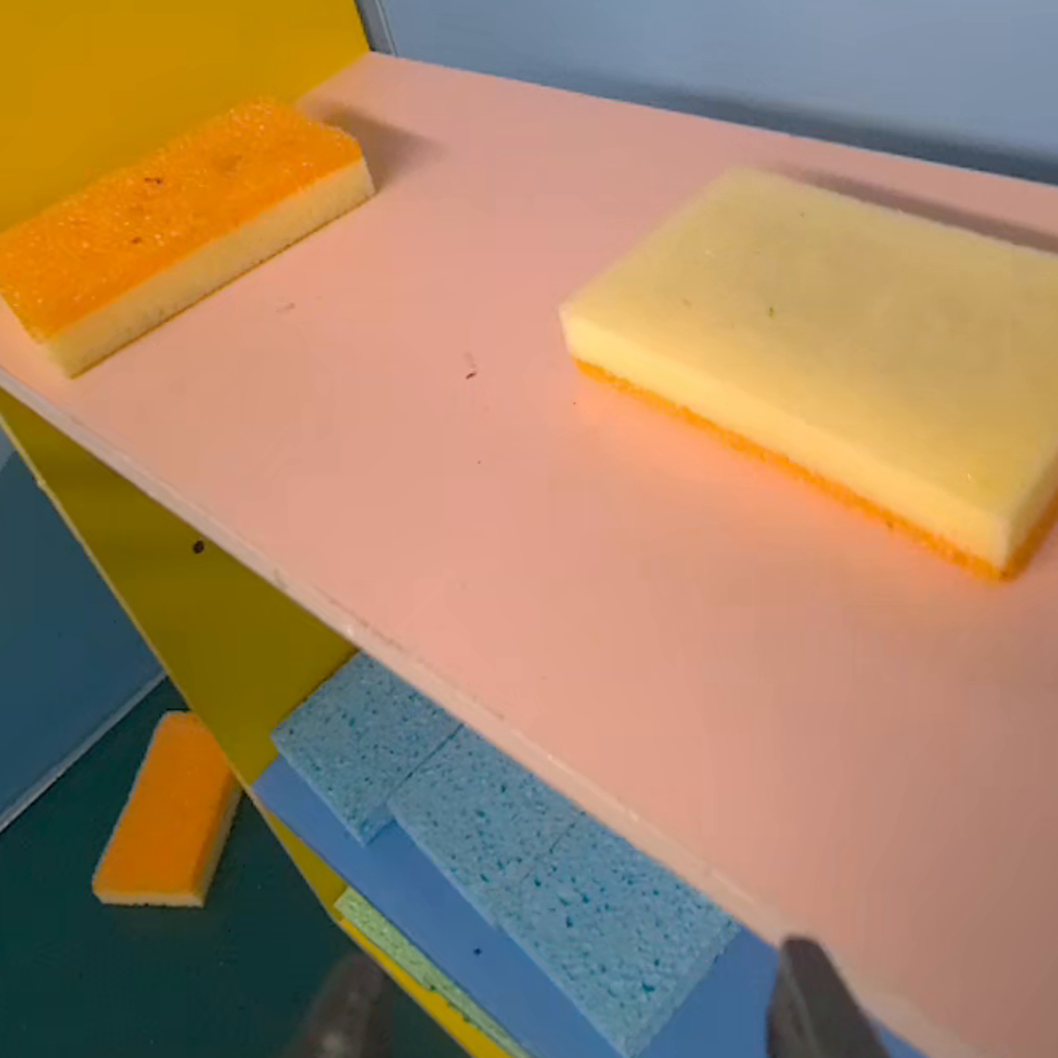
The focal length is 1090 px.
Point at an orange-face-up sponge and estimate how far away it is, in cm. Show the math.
Location: (252, 177)
Edges: (16, 317), (333, 127)
Apparent size = √((333 − 16)² + (317 − 127)²) = 370 px
Real size ≈ 11.7 cm
Depth = focal length × real size / apparent size = 1090 × 11.7 / 370 = 34.5 cm
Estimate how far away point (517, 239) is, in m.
0.334
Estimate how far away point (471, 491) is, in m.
0.257
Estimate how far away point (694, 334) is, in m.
0.254
